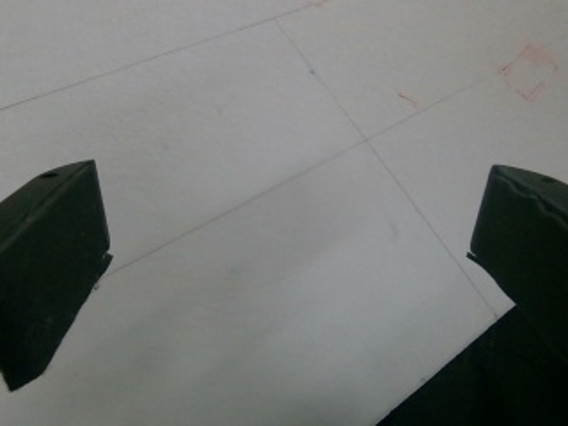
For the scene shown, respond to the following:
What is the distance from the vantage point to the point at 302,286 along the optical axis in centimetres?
17.1

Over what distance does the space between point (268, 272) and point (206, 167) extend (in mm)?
57

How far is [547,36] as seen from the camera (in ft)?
0.90

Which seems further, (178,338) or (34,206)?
(178,338)

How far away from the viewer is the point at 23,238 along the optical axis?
61mm

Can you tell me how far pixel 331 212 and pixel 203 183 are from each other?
62 millimetres

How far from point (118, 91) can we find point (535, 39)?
0.27 m

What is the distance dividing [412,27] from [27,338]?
10.34 inches

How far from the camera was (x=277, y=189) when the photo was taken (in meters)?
0.18

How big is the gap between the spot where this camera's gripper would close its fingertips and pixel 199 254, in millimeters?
72

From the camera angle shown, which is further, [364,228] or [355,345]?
[364,228]

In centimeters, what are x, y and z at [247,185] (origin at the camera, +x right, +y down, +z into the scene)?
(-1.7, -1.3, 18.3)

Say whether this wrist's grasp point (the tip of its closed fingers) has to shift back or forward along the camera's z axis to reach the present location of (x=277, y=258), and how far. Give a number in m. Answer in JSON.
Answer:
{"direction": "forward", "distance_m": 0.065}

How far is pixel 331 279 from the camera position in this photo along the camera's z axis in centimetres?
17.5

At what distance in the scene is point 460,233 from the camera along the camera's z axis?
7.87 inches

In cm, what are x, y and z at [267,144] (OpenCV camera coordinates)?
(-0.9, -3.4, 19.3)

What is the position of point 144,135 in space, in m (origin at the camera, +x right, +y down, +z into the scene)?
(-0.066, -0.037, 0.180)

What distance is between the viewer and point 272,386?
6.03 inches

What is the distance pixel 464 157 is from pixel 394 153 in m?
0.04

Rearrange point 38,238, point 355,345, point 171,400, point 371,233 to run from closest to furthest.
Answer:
point 38,238 < point 171,400 < point 355,345 < point 371,233

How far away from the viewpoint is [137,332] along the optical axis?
0.15 metres

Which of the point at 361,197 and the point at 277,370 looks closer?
the point at 277,370

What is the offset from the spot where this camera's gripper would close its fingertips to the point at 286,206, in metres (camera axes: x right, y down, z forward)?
(0.001, 0.002, 0.075)

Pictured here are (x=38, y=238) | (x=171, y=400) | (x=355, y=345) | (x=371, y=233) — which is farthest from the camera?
(x=371, y=233)

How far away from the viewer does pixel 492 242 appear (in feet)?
0.29

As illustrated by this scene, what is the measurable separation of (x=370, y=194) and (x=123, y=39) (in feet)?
0.49

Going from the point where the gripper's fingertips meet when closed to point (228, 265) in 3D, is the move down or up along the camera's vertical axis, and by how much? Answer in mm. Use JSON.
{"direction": "down", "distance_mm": 27}
